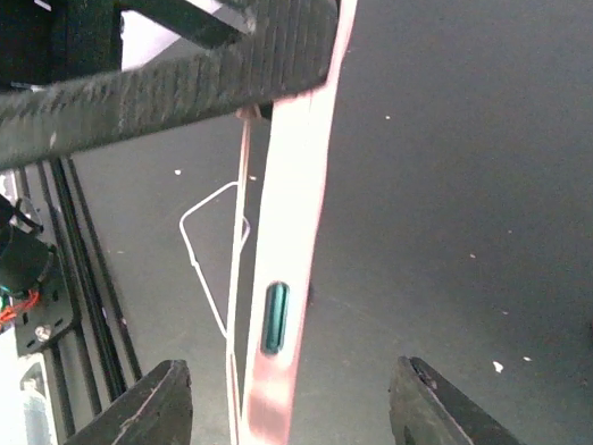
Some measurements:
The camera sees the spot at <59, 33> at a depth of 138 mm.
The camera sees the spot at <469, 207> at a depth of 349 mm.
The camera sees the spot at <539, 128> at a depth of 363 mm.
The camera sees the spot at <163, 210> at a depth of 472 mm.
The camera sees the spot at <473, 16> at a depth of 453 mm.
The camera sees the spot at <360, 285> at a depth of 349 mm.
